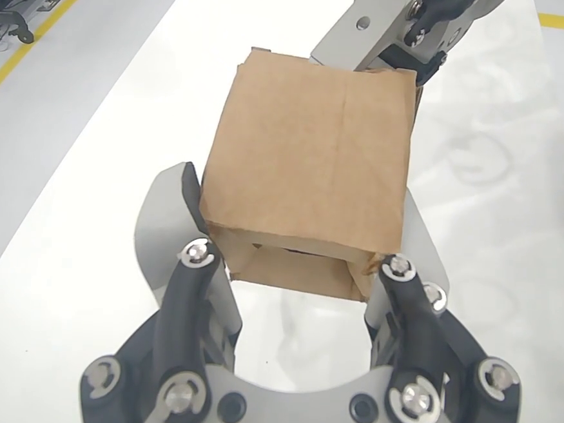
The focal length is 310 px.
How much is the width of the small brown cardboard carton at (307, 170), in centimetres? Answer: About 7.1 cm
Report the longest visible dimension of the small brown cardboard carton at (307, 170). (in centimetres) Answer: About 9.9 cm
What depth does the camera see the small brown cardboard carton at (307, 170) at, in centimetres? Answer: About 10.8 cm
